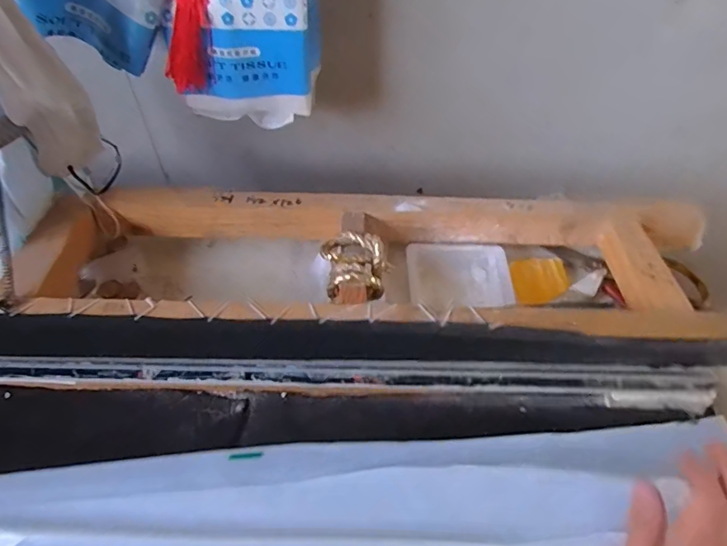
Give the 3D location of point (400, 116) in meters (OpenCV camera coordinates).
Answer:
(0.045, -0.189, 0.604)

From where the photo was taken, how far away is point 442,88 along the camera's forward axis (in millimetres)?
561

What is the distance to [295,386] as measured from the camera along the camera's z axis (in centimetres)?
44.0

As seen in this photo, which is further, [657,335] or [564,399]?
[564,399]

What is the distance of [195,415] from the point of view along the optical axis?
1.390ft

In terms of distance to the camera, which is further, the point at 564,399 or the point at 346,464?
the point at 564,399

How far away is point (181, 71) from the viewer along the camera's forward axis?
43.0cm

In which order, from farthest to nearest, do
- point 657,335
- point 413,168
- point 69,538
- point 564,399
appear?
point 413,168 > point 564,399 > point 657,335 > point 69,538

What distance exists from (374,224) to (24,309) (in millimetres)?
309

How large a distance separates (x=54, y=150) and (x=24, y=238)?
8.0cm

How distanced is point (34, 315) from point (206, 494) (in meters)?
0.190

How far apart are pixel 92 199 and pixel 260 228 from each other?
15.9 centimetres

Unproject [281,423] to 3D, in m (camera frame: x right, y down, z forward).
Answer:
(-0.069, 0.127, 0.424)

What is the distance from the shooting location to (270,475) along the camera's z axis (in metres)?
0.402

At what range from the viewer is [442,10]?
494 mm

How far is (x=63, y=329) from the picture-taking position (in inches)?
15.11

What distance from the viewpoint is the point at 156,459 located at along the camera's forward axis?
1.321ft

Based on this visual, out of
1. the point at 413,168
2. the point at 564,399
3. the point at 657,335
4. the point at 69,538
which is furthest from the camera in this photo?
the point at 413,168

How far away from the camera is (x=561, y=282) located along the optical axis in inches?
20.11

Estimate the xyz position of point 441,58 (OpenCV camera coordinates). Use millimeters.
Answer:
(83, -228, 533)

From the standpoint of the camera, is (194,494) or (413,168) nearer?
(194,494)

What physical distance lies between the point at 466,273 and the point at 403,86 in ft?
0.738

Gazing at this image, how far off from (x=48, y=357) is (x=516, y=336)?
0.383 m
